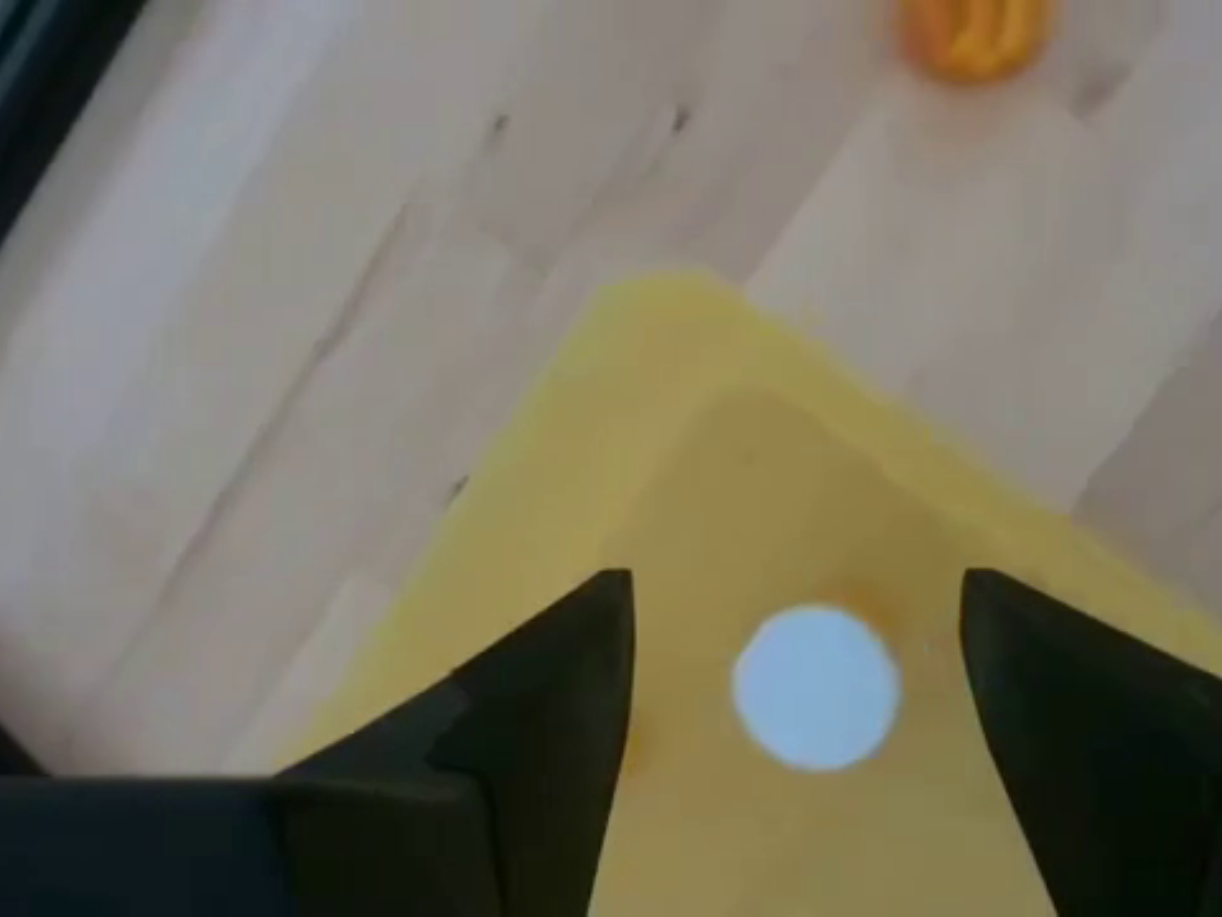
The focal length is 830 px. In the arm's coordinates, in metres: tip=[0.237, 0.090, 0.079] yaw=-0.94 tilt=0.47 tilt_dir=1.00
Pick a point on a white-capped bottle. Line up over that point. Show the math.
White-capped bottle: at (815, 686)
Going straight down, the gripper lands at: (818, 595)
Gap right in the picture ≈ -0.001 m
Gap up in the picture ≈ -0.014 m
Picture right, in the arm's axes = (cos(yaw), sin(yaw)) = (cos(-0.94), sin(-0.94)) = (0.590, -0.808)
Picture up, in the arm's axes = (-sin(yaw), cos(yaw)) = (0.808, 0.590)
Move = gap right * picture right + gap up * picture up = -0.001 * (0.590, -0.808) + (-0.014) * (0.808, 0.590) = (-0.012, -0.007) m
Goal = tip + move = (0.237, 0.090) + (-0.012, -0.007) = (0.225, 0.083) m
Distance to move = sqrt((-0.012)^2 + (-0.007)^2) = 0.014 m
Lined up already (within 0.02 m)? 0.014 < 0.02, so yes
